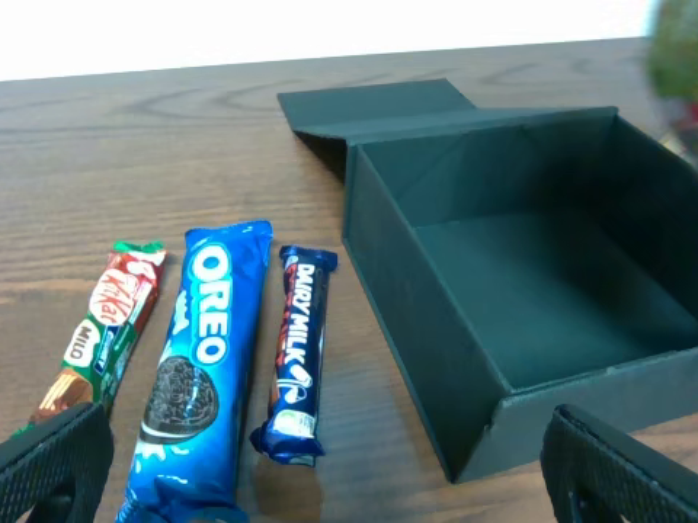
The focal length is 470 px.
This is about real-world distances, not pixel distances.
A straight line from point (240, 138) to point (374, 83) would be 187 millimetres long.
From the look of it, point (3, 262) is 306 millimetres from the camera.
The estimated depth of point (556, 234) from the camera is 360 millimetres.
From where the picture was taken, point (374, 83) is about 539 millimetres away.
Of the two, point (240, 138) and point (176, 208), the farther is point (240, 138).
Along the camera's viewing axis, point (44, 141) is 415 millimetres out.
